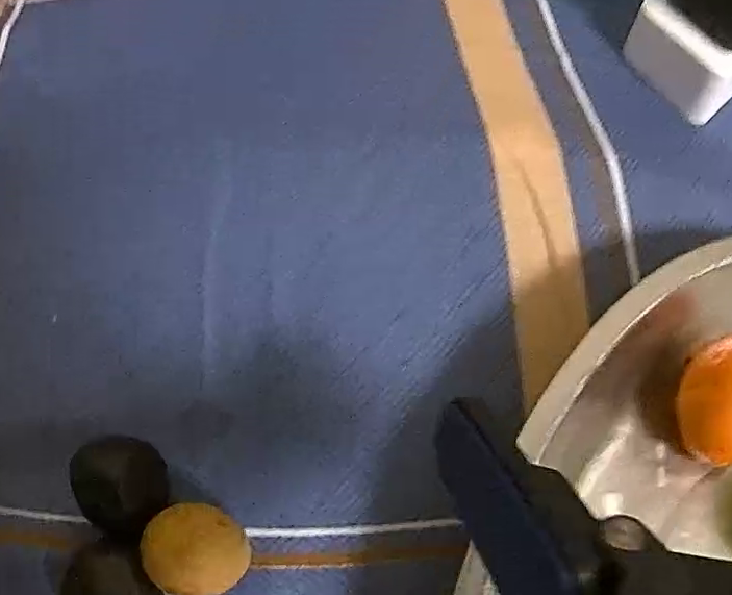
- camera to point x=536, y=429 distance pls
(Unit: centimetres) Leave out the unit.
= 14.7
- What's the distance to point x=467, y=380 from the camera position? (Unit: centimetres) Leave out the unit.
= 18.2
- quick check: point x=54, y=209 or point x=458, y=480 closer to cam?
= point x=458, y=480
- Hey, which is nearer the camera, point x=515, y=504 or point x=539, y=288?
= point x=515, y=504
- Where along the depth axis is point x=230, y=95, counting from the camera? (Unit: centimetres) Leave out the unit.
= 22.0
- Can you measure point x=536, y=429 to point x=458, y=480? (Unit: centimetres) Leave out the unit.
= 4.7
